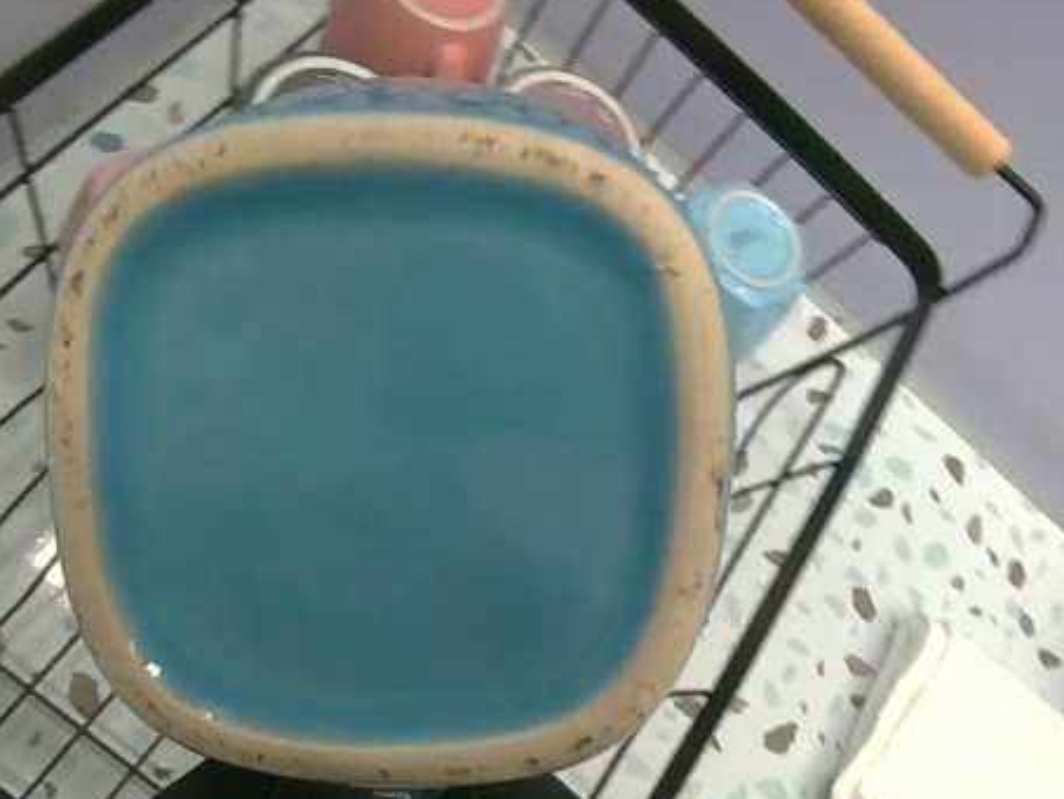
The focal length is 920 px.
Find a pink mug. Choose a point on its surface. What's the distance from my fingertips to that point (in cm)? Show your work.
Where the fingertips would meet: at (394, 687), depth ≈ 14.8 cm
Pink mug: at (412, 22), depth ≈ 37.2 cm
Ahead = object depth − fingertip depth = 37.2 − 14.8 = 22.4 cm
Right of the fingertips ≈ -0.5 cm
Down from the fingertips ≈ -23.5 cm
Straight-line distance = √(ahead² + right² + down²) = √(22.4² + (-0.5)² + (-23.5)²) = 32.5 cm
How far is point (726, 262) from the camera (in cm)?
38.5
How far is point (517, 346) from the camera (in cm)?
7.3
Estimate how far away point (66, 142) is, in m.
0.428
